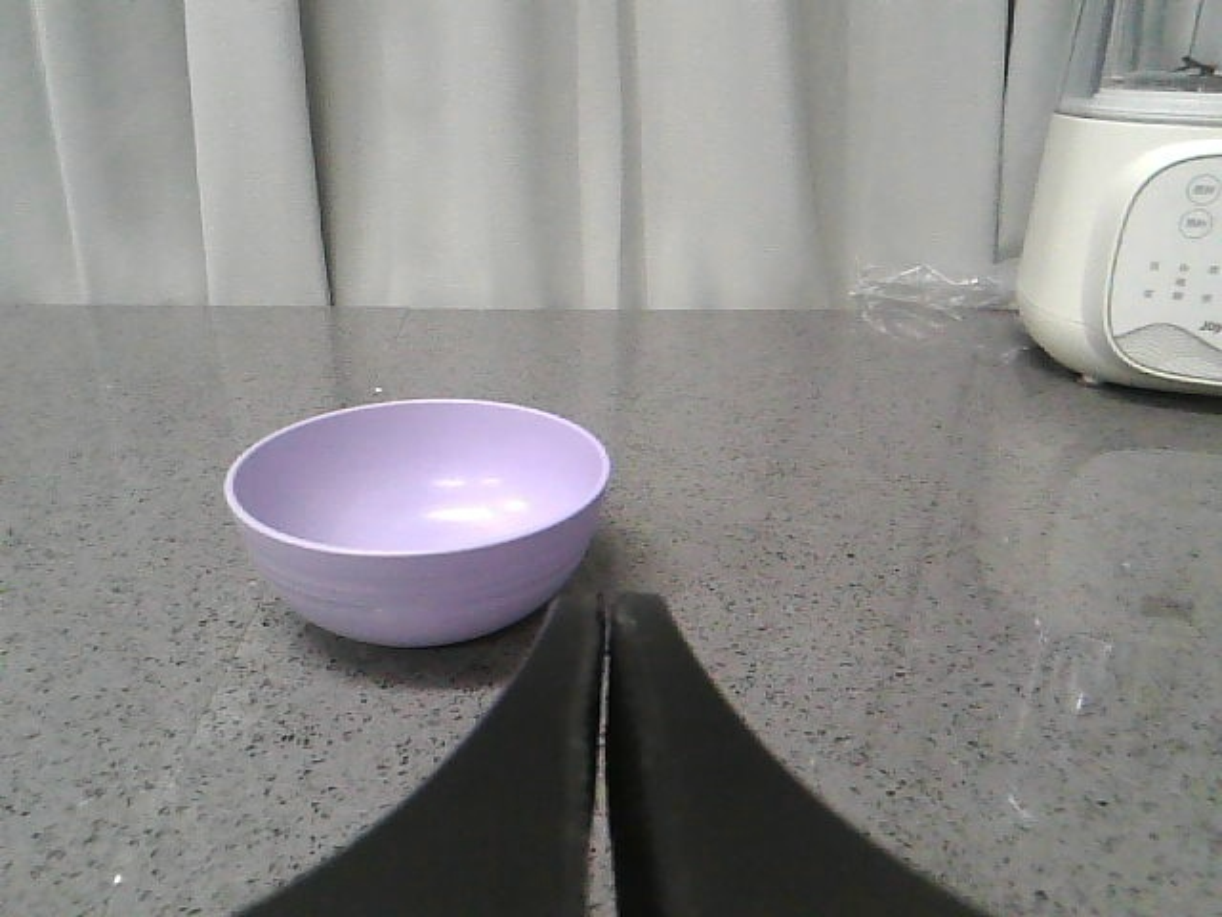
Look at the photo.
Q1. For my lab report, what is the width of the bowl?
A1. Looks like 11.4cm.

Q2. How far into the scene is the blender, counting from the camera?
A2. Its depth is about 55.0cm.

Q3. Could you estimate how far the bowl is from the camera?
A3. Its depth is about 39.0cm.

